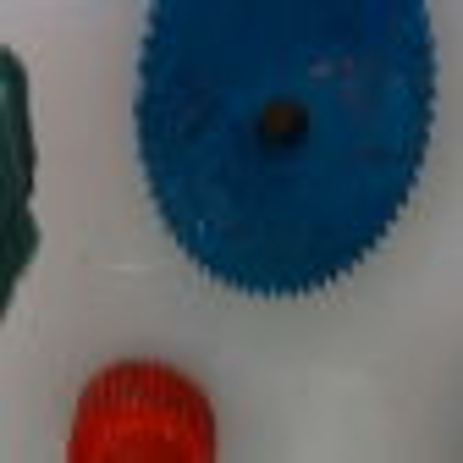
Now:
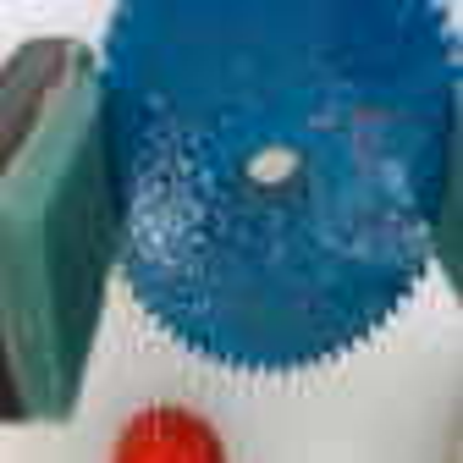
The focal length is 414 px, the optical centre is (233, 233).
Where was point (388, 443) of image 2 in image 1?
out of view
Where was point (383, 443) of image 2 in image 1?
out of view
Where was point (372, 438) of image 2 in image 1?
out of view
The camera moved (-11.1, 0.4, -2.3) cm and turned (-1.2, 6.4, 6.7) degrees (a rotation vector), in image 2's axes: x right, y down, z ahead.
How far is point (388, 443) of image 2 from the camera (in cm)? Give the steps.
In image 1: out of view, so can't triangulate
Depth by eye ≈ 24.8 cm
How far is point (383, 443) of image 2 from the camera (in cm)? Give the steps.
In image 1: out of view, so can't triangulate
Depth by eye ≈ 24.8 cm
